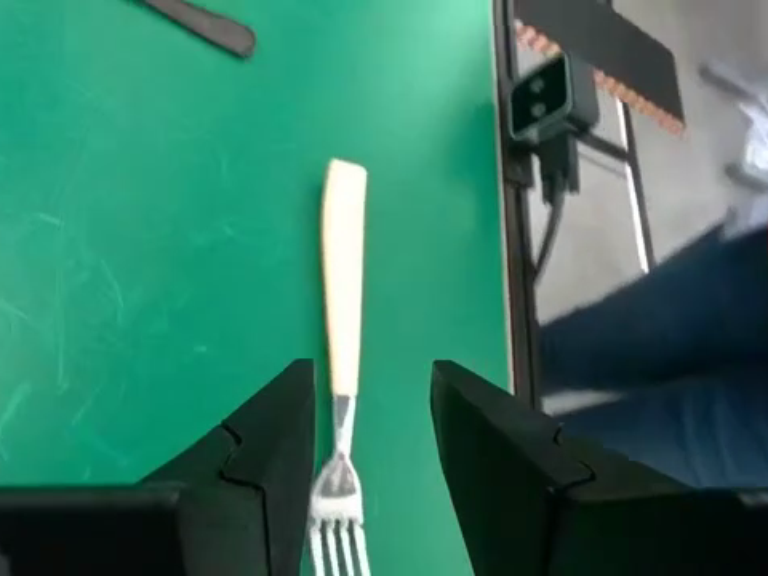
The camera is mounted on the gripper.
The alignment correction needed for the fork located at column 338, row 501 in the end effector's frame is 0.6 cm left and 9.4 cm down.
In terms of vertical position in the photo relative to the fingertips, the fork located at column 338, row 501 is further down.
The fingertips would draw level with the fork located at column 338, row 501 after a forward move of 6.9 cm.
